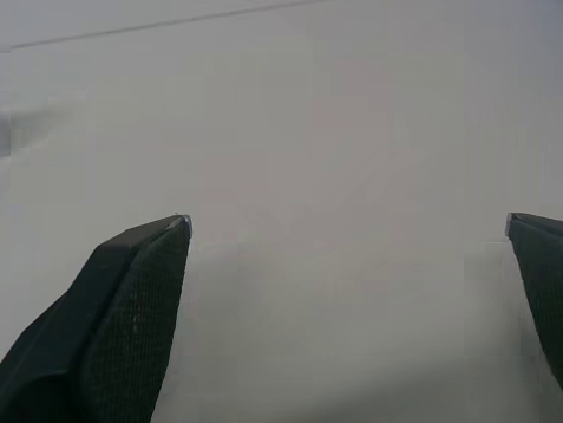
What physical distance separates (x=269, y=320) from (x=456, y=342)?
0.138 feet

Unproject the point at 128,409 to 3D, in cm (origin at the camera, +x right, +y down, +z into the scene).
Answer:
(-2.2, 2.9, 7.1)

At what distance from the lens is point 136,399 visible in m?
0.074

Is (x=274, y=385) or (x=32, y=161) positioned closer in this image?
(x=274, y=385)

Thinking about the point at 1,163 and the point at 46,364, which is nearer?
the point at 46,364

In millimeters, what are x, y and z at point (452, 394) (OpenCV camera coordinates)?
(35, 38, 95)

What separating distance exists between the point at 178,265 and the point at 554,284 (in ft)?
0.231

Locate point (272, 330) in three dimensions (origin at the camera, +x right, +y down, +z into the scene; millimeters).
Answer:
(-2, 27, 108)

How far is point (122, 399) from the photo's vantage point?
70 mm

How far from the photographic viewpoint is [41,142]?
169mm

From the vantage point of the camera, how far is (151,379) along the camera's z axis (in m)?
0.080

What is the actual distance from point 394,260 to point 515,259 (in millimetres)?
29

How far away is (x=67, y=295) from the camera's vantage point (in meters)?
0.069

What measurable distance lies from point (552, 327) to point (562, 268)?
0.011 meters

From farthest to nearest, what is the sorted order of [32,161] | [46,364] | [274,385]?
[32,161] → [274,385] → [46,364]

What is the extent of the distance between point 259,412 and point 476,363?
0.152 ft

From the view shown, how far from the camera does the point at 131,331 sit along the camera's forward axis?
0.238 ft

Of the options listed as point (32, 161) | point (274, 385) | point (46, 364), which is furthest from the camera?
point (32, 161)

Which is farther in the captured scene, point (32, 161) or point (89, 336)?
point (32, 161)

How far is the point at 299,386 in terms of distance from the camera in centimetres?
10.0

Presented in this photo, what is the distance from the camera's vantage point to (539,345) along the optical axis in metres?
0.096

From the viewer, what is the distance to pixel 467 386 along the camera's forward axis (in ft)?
0.310

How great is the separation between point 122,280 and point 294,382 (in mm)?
48
